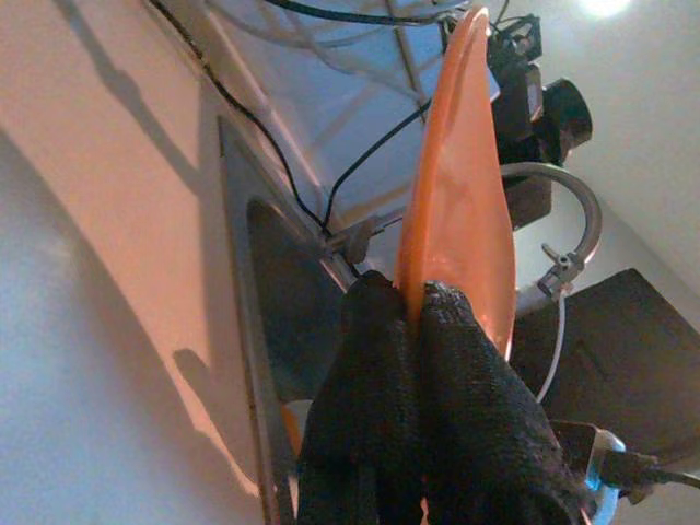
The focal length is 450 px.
How much distance separates the camera from the spot at <41, 79>? Use meters. Digits only. 0.194
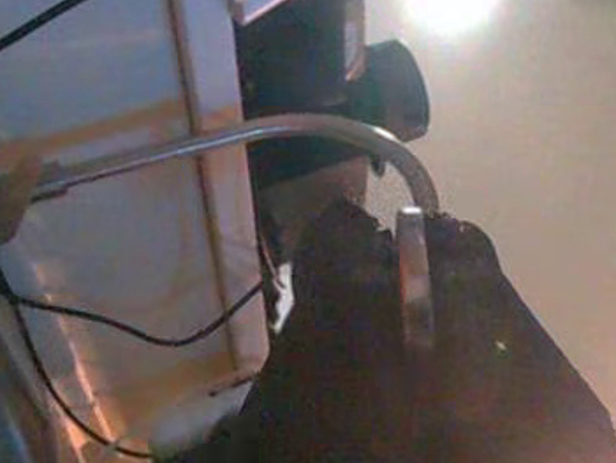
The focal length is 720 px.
How much distance separates the camera from the spot at <236, 102>? Use meters. Digits only. 0.572
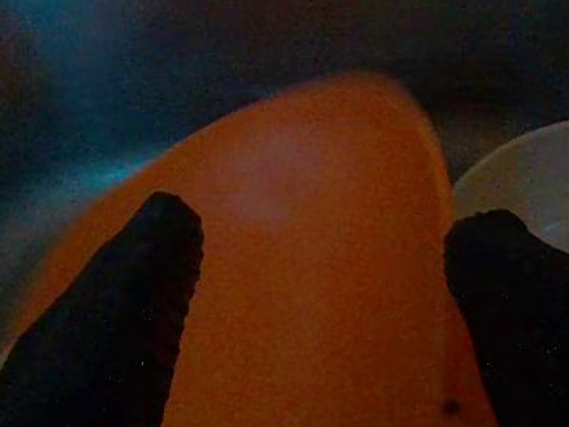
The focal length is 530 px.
How much distance separates the camera from the spot at <93, 340>? Use meters. Digits only. 0.065
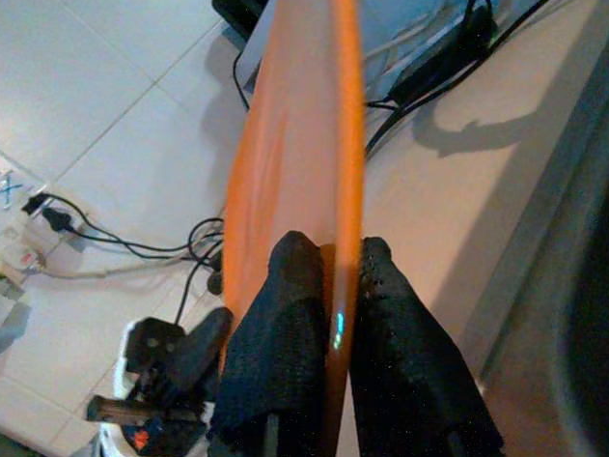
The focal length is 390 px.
How much distance separates the camera from the spot at <190, 79>? Use meters. Digits only. 0.778
